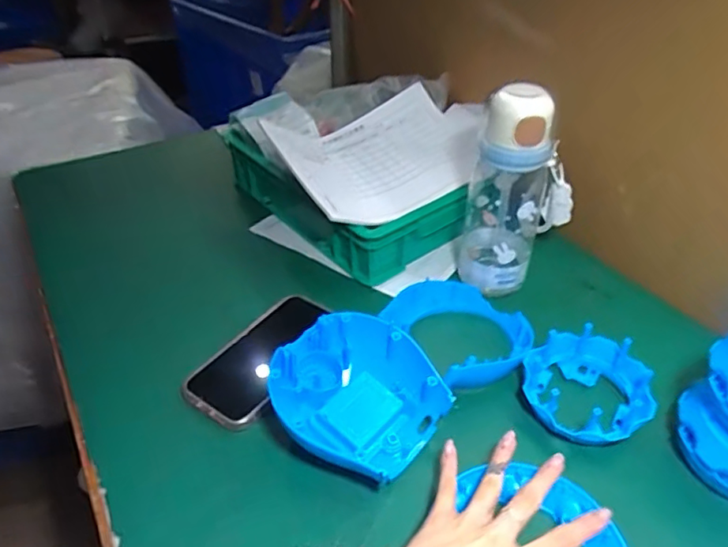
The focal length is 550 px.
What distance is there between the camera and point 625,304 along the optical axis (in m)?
0.62

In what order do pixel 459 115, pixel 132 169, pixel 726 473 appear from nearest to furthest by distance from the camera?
pixel 726 473 < pixel 459 115 < pixel 132 169

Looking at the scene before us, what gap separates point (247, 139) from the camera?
812mm

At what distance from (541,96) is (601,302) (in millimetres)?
259

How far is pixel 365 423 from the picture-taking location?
46.6 centimetres

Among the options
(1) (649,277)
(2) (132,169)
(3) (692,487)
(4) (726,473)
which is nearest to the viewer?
(4) (726,473)

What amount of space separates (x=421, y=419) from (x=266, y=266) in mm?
387

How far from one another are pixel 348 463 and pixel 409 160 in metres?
0.43

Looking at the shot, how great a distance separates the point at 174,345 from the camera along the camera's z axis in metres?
0.93

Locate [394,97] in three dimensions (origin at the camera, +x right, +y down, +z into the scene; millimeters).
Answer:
(43, -251, 785)

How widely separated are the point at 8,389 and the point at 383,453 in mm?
955

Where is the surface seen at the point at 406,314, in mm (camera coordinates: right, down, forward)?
(44, 42, 569)

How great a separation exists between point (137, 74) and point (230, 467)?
97.8 centimetres

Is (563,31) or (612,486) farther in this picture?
(563,31)

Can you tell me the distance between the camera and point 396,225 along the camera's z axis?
2.002 feet

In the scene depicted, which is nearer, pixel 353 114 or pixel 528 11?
pixel 528 11

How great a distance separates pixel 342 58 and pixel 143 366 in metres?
0.64

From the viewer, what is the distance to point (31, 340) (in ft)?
3.44

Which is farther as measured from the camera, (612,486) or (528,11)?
(528,11)

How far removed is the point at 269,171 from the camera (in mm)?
729

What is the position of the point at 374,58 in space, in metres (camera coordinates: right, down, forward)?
(0.018, -0.369, 0.948)

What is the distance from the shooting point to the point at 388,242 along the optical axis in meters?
0.62

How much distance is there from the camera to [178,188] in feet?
2.97
